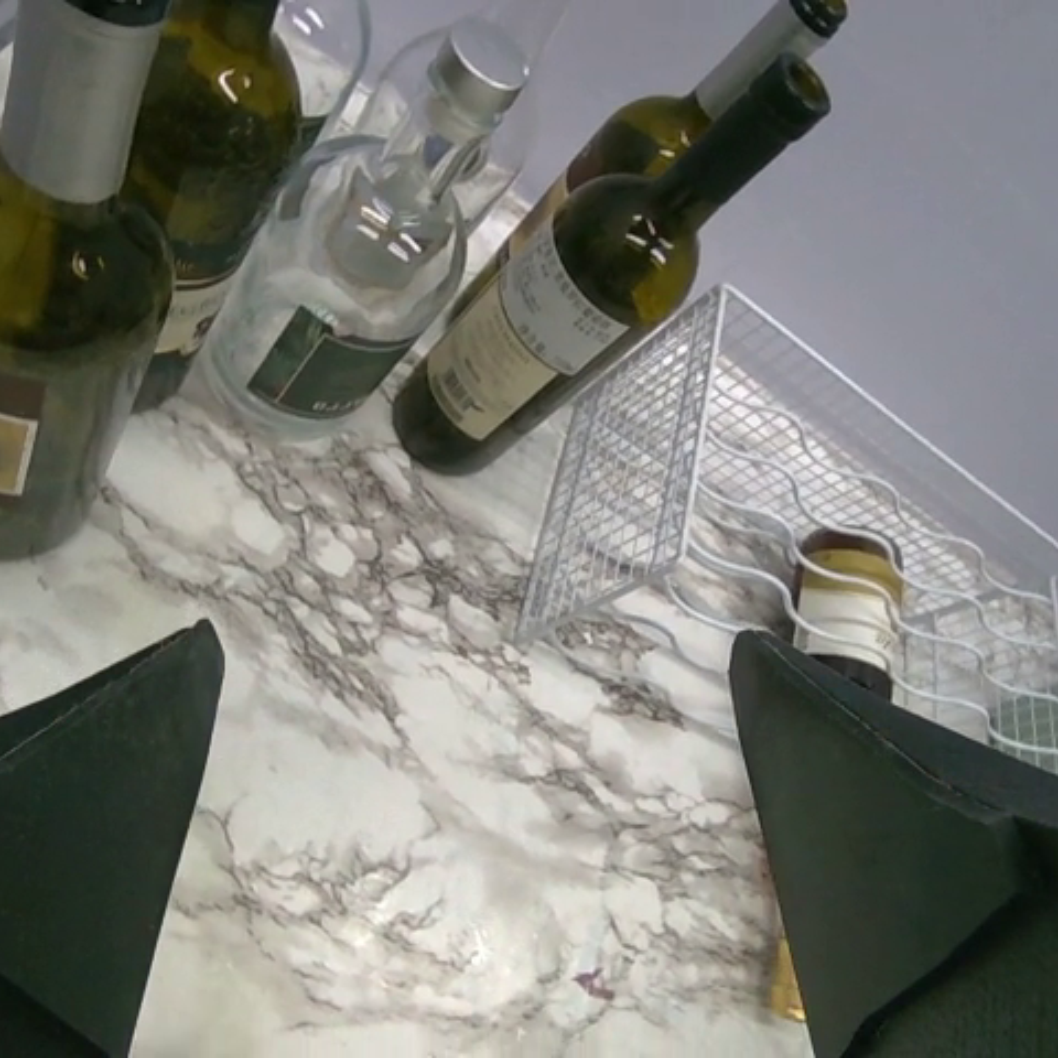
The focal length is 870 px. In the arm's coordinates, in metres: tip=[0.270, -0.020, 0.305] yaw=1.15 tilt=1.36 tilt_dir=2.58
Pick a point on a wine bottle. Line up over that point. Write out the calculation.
Wine bottle: at (221, 109)
Going straight down, the gripper lands at: (132, 829)
Gap right in the picture: about -0.046 m, ignoring height (the point only appears right of the landing spot because of the viewpoint)
Gap up in the picture: about 0.206 m
Picture right, in the arm's axes = (cos(yaw), sin(yaw)) = (cos(1.15), sin(1.15)) = (0.408, 0.913)
Picture up, in the arm's axes = (-sin(yaw), cos(yaw)) = (-0.913, 0.408)
Move = gap right * picture right + gap up * picture up = -0.046 * (0.408, 0.913) + 0.206 * (-0.913, 0.408) = (-0.207, 0.042) m
New position = tip + move = (0.270, -0.020) + (-0.207, 0.042) = (0.063, 0.022) m
Distance to move = sqrt((-0.207)^2 + 0.042^2) = 0.211 m
Lined up already (within 0.02 m)? 0.211 >= 0.02, so no
